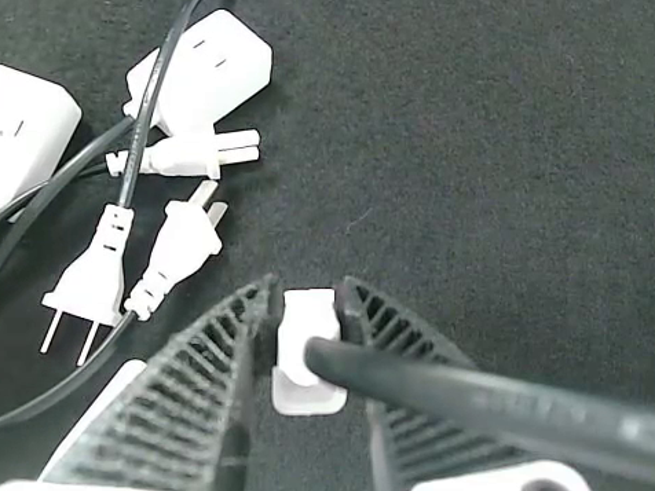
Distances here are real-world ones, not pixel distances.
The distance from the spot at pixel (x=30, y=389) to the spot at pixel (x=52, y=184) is 6.6 centimetres.
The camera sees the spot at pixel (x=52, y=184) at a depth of 20.9 centimetres.
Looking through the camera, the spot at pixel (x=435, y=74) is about 25.1 centimetres away.
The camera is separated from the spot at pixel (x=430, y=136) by 24.2 centimetres.
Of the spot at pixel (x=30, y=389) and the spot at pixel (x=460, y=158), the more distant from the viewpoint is the spot at pixel (x=460, y=158).
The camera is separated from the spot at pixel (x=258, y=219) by 22.8 centimetres.
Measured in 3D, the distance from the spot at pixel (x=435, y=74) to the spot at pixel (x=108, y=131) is 12.8 centimetres.
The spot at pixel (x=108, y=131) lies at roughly 21.6 centimetres from the camera.
